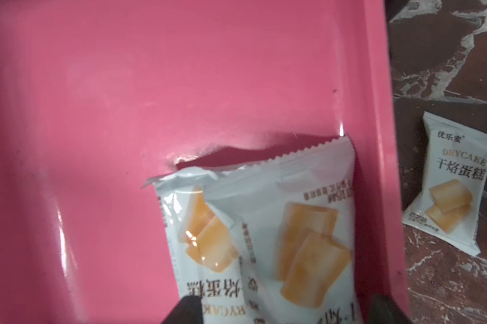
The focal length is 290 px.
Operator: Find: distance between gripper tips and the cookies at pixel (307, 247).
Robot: Distance is 2.0 cm.
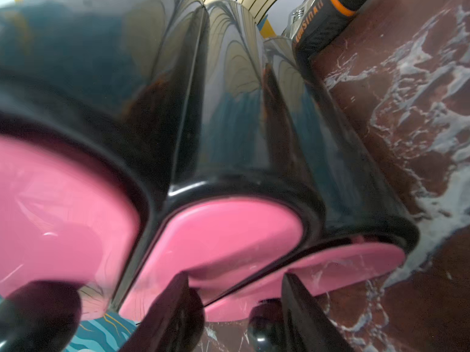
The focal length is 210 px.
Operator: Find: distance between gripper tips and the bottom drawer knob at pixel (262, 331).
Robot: Distance is 5.0 cm.
